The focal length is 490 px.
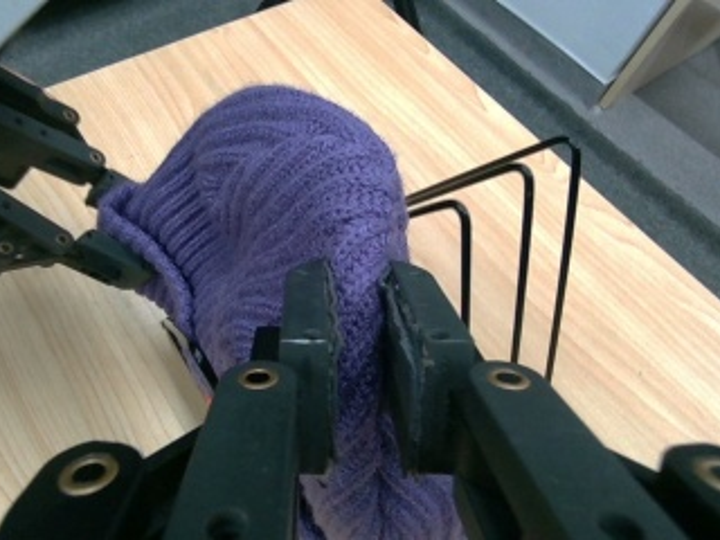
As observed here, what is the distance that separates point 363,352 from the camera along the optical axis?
0.096 meters

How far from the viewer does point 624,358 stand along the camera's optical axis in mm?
350

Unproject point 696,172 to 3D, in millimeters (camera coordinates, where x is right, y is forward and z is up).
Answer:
(834, 1298, 245)

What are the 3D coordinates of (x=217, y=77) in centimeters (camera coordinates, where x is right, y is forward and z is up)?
(-12.7, 42.1, 17.0)

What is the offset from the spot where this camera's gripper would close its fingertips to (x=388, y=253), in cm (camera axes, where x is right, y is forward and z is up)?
(0.8, 0.5, 1.0)

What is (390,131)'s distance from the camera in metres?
0.420

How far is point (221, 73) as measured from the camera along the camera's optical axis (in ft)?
1.394

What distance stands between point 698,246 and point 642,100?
18.43 inches

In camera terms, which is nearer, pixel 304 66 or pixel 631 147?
pixel 304 66

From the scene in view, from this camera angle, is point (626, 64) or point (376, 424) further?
point (626, 64)

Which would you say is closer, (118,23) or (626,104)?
(118,23)

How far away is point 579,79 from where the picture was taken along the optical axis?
135.5 centimetres

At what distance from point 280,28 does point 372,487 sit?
1.527 ft

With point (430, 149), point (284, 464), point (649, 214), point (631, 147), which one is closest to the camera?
point (284, 464)

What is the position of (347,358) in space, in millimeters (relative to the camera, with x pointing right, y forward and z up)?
(-3, 94, -17)

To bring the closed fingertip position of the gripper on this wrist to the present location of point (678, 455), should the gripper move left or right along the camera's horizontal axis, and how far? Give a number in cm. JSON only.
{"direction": "right", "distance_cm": 3.9}

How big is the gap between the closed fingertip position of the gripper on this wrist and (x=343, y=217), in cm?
1.9

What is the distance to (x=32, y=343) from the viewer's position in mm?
290

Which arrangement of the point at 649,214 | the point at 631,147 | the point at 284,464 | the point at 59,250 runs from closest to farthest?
the point at 284,464, the point at 59,250, the point at 649,214, the point at 631,147

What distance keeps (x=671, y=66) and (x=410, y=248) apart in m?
1.500

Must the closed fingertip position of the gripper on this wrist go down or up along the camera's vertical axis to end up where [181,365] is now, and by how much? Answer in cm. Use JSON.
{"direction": "down", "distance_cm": 5.4}

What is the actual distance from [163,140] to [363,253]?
32.9 centimetres

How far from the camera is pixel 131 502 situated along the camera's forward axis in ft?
0.165

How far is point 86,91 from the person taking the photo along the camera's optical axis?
393 millimetres

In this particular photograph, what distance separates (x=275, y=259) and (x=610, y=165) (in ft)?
4.370

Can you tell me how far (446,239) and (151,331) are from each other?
0.721ft

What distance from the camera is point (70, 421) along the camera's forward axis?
0.272m
